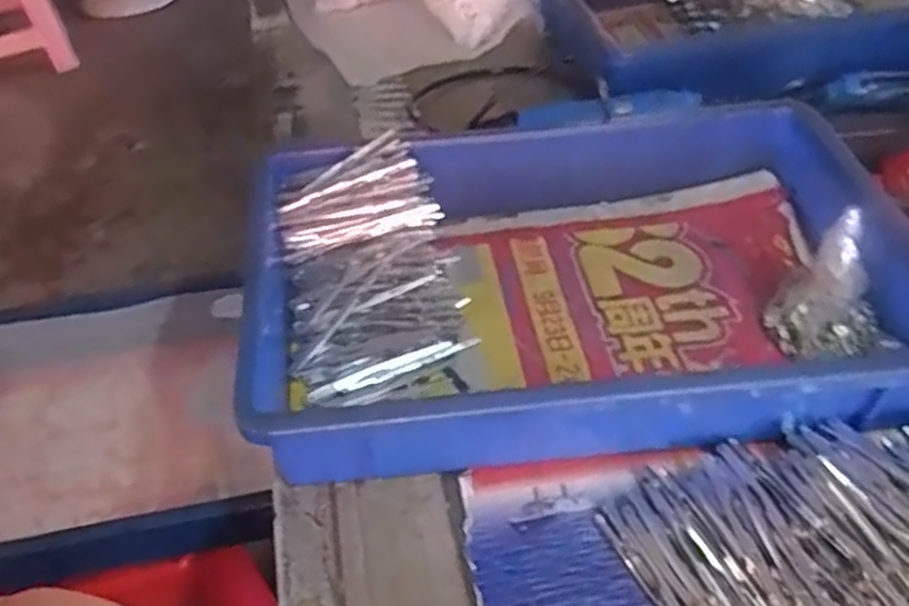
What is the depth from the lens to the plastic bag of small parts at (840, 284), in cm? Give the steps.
Edge pixels: (849, 207), (891, 348)
True span parallel to the image plane ≈ 9.7 cm
Span in the image = √((891 − 849)² + (348 − 207)²) = 147 px
Focal length ≈ 770 px
Distance = focal length × true span ÷ span in the image = 770 × 9.7 ÷ 147 = 50.8 cm
